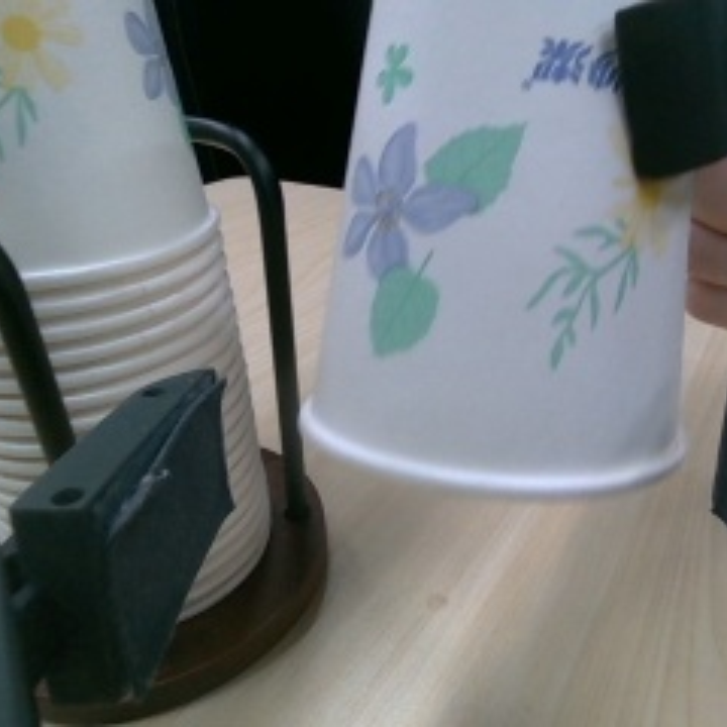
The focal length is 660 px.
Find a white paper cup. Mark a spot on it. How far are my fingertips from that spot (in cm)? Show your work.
Where the fingertips would meet: pixel (462, 407), depth ≈ 11.4 cm
White paper cup: pixel (501, 380), depth ≈ 9.7 cm
Forward = object depth - fingertip depth = 9.7 - 11.4 = -1.7 cm
Right of the fingertips ≈ 0.4 cm
Down from the fingertips ≈ -0.5 cm
Distance = √(forward² + right² + down²) = √((-1.7)² + 0.4² + (-0.5)²) = 1.8 cm
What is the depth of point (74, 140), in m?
0.123
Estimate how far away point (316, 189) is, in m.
0.645
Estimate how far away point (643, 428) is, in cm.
10.3
